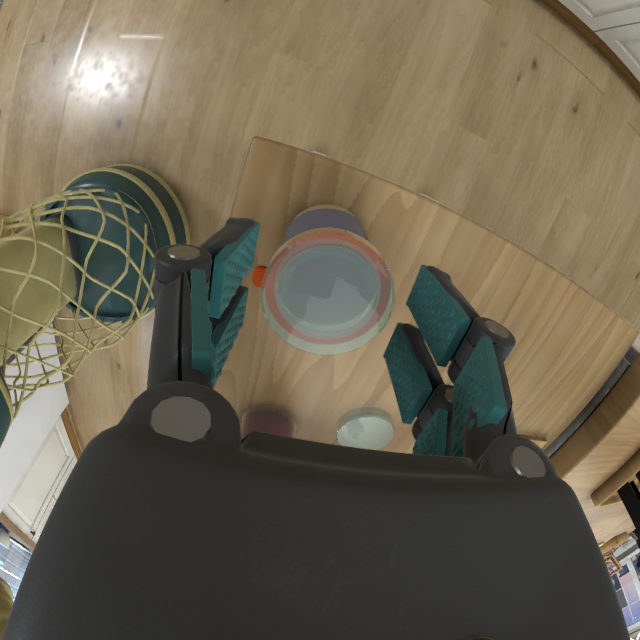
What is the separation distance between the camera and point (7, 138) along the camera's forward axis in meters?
0.762

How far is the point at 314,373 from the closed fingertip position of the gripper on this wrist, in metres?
0.149

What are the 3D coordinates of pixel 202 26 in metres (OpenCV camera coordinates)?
(-0.373, -0.933, 0.672)

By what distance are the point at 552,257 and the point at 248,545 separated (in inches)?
56.51

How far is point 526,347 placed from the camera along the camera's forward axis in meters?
0.257

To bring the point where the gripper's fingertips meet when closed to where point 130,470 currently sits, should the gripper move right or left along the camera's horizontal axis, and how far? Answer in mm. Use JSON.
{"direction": "left", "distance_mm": 24}

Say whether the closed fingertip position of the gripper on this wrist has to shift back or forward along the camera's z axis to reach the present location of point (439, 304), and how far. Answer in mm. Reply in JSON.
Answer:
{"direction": "back", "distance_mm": 18}

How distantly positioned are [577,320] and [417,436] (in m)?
0.252

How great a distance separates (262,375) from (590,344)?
0.337 metres

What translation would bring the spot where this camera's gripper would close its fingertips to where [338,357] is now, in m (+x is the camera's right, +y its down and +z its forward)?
(0.012, 0.034, 0.132)

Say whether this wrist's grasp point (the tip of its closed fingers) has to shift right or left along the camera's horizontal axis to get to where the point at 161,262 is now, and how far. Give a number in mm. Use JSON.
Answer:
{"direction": "left", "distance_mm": 44}

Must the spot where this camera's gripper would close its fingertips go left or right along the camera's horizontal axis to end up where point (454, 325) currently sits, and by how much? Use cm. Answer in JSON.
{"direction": "right", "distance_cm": 4.0}

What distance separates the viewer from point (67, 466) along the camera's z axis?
5.001ft

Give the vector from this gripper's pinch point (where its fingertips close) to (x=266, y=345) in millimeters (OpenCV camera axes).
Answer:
(-46, 24, 127)

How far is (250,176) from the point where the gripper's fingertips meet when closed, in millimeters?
117

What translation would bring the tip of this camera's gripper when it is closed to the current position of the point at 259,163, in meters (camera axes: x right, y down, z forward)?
(-0.042, -0.095, 0.056)

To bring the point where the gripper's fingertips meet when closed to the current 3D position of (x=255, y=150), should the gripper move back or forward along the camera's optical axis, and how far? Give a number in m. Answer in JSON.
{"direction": "forward", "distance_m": 0.052}

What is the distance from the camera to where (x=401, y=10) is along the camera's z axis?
649 mm

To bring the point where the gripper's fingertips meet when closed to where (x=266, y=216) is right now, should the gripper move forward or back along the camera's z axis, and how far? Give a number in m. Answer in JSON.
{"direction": "forward", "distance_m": 0.074}

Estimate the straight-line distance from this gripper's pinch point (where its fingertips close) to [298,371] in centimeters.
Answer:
14.9
